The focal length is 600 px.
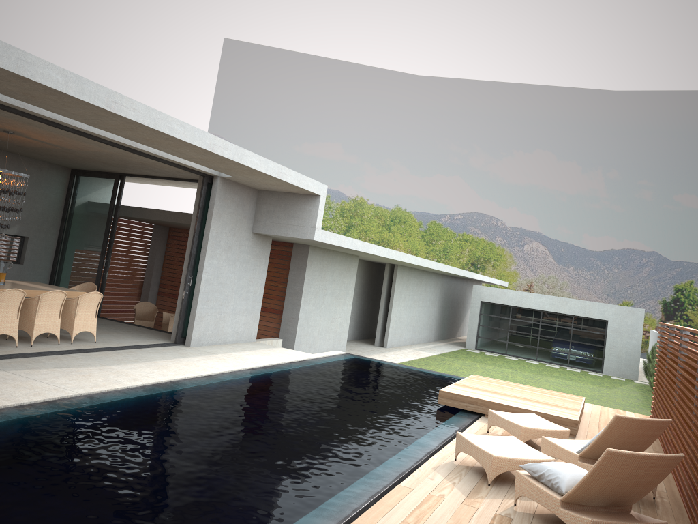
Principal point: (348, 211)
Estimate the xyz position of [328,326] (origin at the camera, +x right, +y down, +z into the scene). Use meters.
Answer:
(-0.56, 3.20, 16.78)

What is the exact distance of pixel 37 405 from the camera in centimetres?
620

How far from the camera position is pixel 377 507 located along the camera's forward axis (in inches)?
188

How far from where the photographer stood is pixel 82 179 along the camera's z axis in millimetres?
14104

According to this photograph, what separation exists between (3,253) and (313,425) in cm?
941

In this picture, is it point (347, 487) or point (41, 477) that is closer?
point (41, 477)

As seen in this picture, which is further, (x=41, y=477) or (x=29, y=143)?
(x=29, y=143)

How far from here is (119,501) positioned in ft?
13.8

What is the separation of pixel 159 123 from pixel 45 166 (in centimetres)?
722

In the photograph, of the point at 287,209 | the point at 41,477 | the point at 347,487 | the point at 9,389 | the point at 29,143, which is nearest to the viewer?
the point at 41,477

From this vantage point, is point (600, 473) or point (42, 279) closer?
point (600, 473)

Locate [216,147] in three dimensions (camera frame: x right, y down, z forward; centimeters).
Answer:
(-198, -95, 902)

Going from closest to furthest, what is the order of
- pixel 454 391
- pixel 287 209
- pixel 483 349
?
pixel 454 391, pixel 287 209, pixel 483 349

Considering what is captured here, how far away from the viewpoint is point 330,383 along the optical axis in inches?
384

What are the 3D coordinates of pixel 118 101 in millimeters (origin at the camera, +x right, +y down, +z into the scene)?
(-2763, -1317, 7213)

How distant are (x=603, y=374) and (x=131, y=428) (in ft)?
72.5

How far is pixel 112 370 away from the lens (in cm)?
831

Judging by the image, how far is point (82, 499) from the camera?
416 cm

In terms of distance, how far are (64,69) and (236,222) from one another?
609 centimetres

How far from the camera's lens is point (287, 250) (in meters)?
15.8

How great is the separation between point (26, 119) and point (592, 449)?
831 cm

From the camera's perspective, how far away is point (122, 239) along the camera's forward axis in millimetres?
16510

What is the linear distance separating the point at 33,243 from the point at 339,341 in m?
8.47
